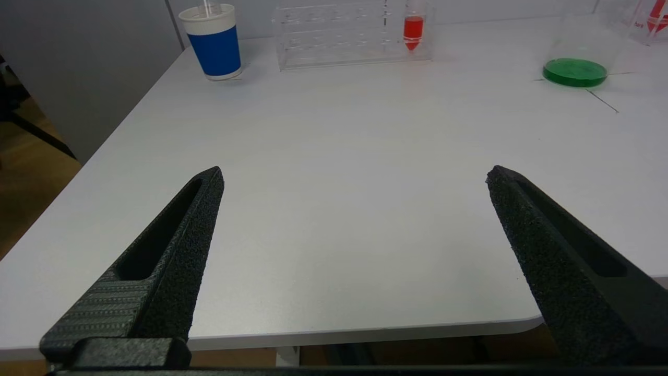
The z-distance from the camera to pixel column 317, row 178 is 13 in.
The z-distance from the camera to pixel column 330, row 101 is 18 in.
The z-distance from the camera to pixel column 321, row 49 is 22 in.
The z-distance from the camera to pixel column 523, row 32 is 24 in.
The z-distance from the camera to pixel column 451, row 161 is 13 in.
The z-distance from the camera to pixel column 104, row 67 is 30 in.
